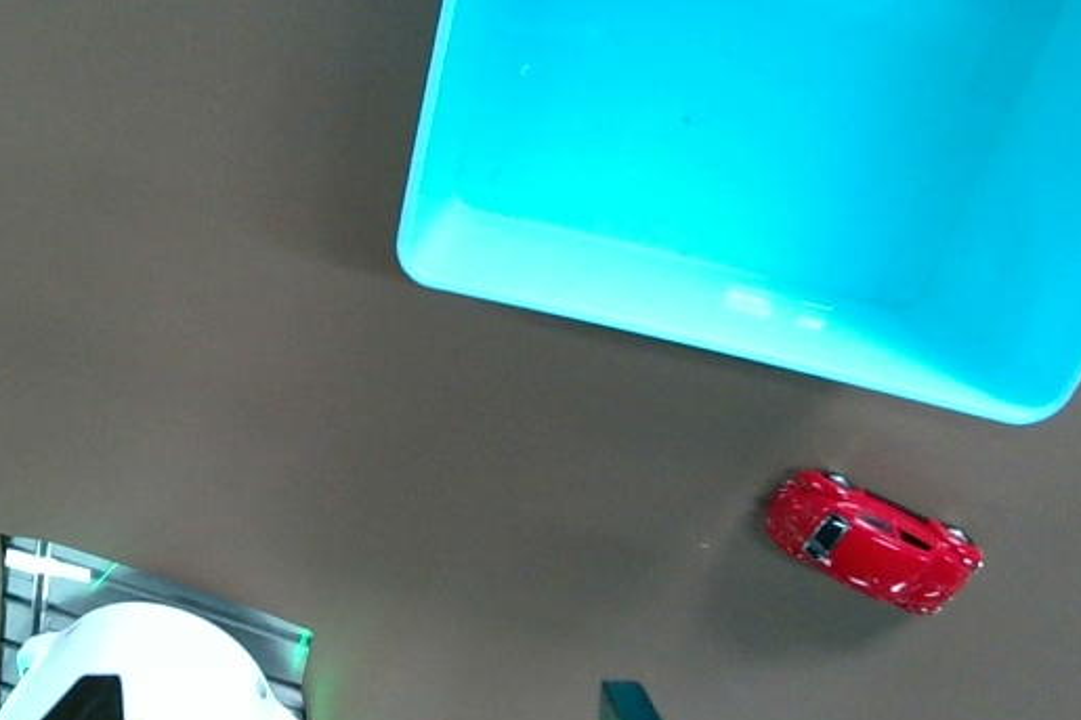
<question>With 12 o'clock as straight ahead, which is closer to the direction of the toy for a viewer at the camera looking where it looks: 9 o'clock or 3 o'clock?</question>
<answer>3 o'clock</answer>
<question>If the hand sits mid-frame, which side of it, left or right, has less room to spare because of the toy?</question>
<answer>right</answer>
